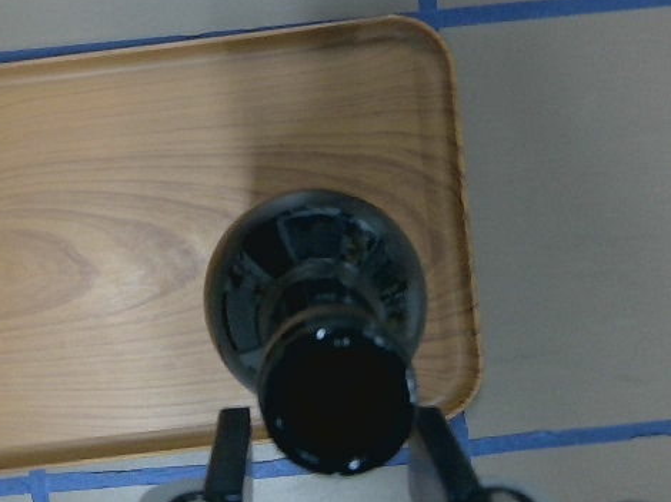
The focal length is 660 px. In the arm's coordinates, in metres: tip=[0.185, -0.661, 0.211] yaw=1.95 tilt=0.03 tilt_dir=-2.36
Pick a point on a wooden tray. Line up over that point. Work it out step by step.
Wooden tray: at (66, 190)
Where the gripper would land: (305, 285)
Offset right in the picture ≈ -0.131 m
Offset up in the picture ≈ 0.054 m
Picture right, in the arm's axes = (cos(yaw), sin(yaw)) = (cos(1.95), sin(1.95)) = (-0.370, 0.929)
Picture up, in the arm's axes = (-sin(yaw), cos(yaw)) = (-0.929, -0.370)
Move = offset right × picture right + offset up × picture up = -0.131 × (-0.370, 0.929) + 0.054 × (-0.929, -0.370) = (-0.002, -0.142) m
Target = tip + move = (0.185, -0.661) + (-0.002, -0.142) = (0.183, -0.803) m
Length of the move = √((-0.002)² + (-0.142)²) = 0.142 m
Lined up before the move (within 0.02 m)? 0.142 ≥ 0.02, so no
